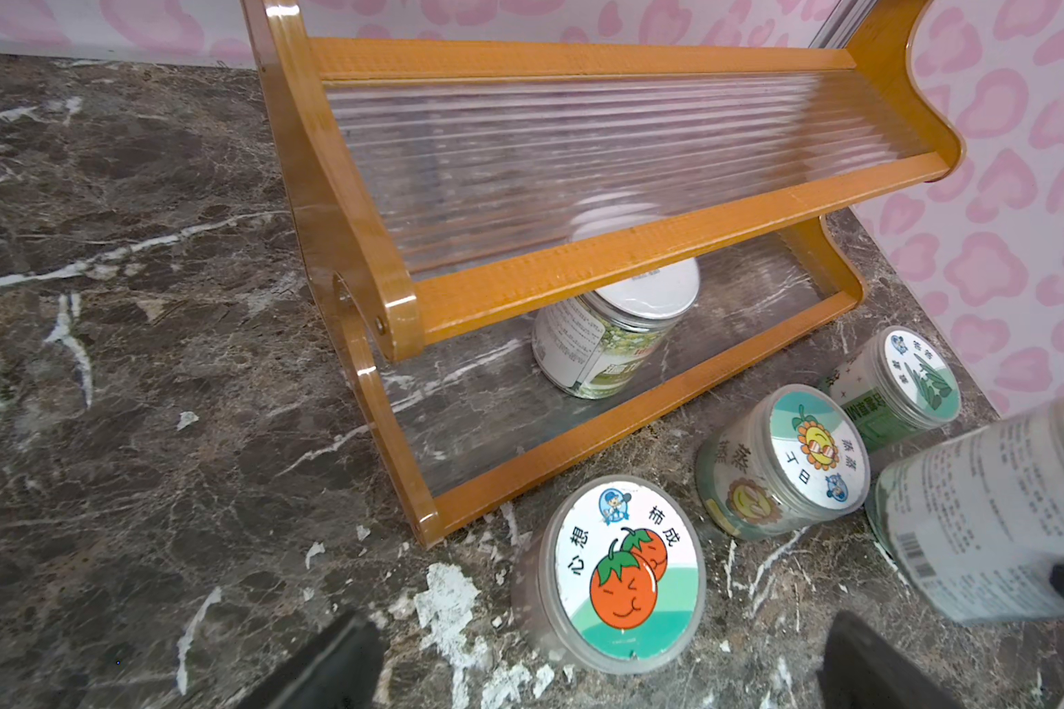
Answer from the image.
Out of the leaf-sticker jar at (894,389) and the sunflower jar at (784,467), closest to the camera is the sunflower jar.
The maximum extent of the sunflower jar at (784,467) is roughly 115 mm.
